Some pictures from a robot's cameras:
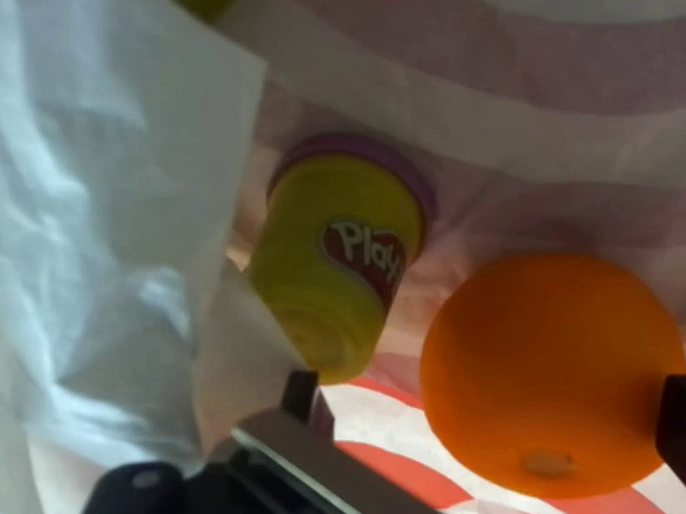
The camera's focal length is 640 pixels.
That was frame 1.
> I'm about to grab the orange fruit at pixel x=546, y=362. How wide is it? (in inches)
2.4 inches
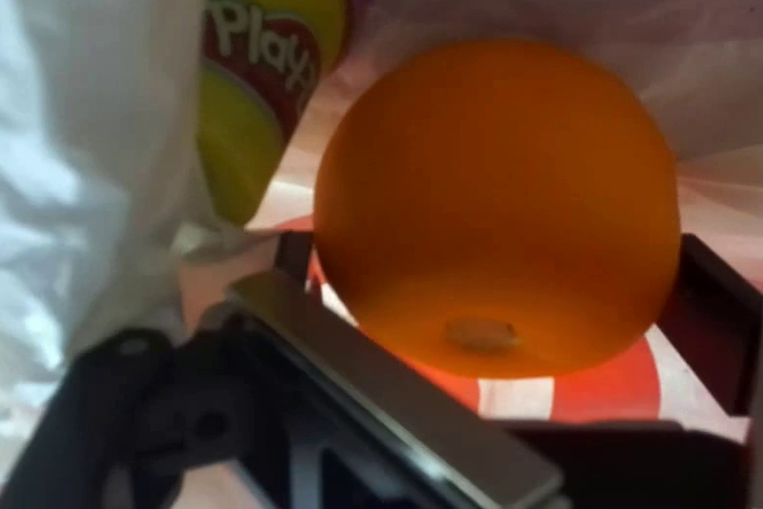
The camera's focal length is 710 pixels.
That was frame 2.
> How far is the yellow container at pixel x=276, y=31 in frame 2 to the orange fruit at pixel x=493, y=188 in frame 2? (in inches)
1.8 inches
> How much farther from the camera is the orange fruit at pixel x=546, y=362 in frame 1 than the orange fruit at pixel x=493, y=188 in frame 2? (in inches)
1.4 inches
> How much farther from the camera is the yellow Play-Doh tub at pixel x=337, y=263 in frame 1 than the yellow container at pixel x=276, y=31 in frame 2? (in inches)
1.2 inches
